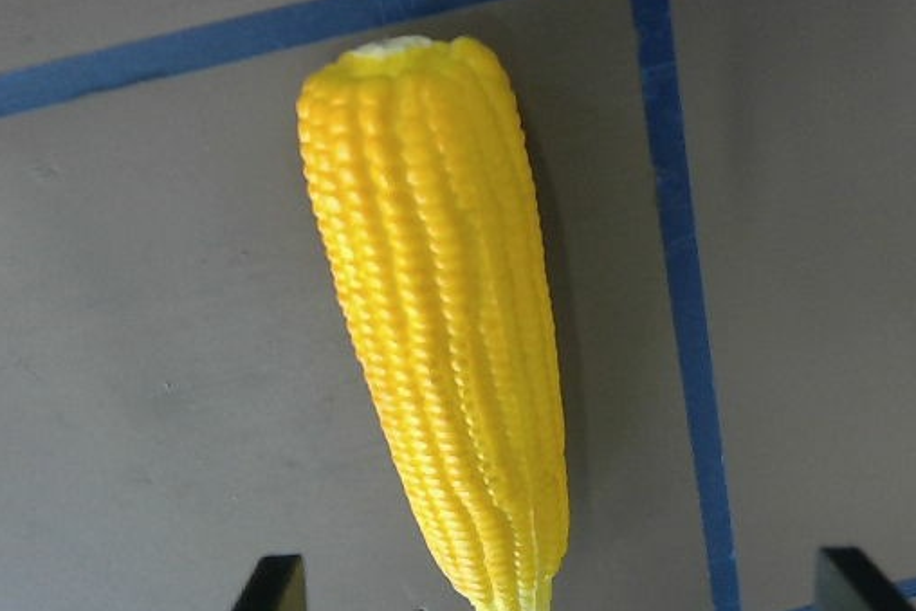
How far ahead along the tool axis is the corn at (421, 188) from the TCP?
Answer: 2.2cm
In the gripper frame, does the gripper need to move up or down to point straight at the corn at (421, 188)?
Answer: up
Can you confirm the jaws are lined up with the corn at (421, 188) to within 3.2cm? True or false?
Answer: false
